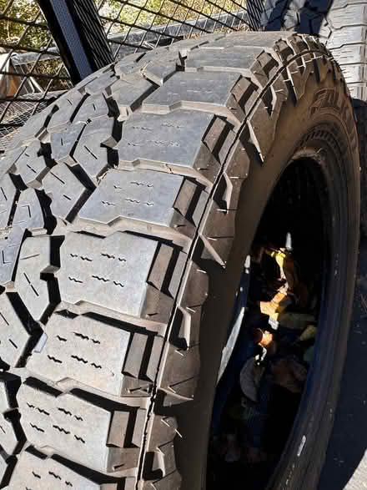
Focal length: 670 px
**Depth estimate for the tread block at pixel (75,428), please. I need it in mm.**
About 323mm

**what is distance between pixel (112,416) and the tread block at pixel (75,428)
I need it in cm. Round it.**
About 2cm

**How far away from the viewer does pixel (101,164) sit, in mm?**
About 355mm

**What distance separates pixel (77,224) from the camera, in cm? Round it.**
About 35cm

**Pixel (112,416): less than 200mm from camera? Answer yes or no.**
No

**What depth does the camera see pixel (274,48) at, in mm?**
About 382mm

